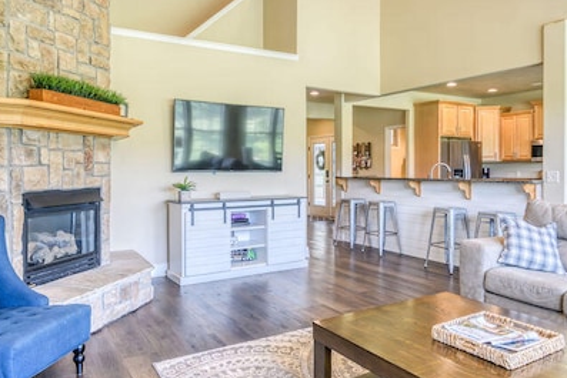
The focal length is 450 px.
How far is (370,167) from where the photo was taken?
31.7 ft

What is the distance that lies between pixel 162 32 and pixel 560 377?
7.10 m

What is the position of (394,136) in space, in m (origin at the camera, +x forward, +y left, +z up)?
(9.12, -2.29, 1.08)

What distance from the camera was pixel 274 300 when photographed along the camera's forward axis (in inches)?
168

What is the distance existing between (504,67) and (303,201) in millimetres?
2884

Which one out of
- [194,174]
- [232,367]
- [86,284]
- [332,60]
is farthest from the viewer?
[332,60]

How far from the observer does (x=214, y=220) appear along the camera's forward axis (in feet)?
16.4

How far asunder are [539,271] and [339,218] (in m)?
4.15

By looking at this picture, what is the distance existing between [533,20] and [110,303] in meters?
5.13

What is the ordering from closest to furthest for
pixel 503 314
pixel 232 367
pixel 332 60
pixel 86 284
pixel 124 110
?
pixel 503 314 → pixel 232 367 → pixel 86 284 → pixel 124 110 → pixel 332 60

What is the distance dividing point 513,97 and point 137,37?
683 cm

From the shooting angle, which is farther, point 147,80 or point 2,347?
point 147,80

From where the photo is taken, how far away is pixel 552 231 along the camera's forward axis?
11.4 ft

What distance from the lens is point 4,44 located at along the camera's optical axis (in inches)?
129

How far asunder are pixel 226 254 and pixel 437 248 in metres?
2.80

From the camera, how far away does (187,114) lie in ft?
17.4

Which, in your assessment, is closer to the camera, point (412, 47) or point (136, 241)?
point (136, 241)

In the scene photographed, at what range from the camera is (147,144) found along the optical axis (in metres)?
5.23

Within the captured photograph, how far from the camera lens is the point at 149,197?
5.25 m

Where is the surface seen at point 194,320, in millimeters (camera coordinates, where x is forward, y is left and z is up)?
(3736, 727, -1085)

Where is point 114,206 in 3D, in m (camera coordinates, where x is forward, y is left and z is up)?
(5.07, 1.87, -0.19)

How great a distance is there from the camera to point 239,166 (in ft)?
18.6

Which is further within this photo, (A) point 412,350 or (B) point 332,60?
(B) point 332,60
